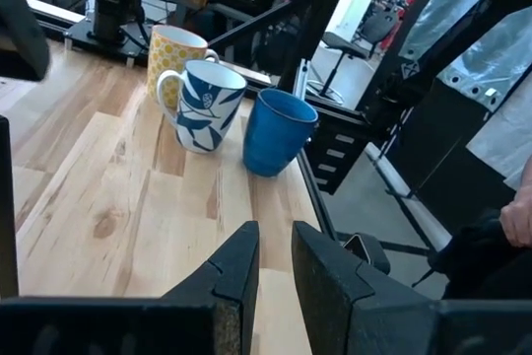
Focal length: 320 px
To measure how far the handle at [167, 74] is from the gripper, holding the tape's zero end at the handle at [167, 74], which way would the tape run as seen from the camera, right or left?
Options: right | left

right

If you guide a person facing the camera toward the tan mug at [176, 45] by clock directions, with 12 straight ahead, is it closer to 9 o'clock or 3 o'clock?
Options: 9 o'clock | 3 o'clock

3 o'clock

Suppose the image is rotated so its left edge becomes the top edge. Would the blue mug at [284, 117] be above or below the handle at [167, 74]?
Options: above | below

below

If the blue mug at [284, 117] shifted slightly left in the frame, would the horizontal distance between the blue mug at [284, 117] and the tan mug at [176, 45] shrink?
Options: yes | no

yes

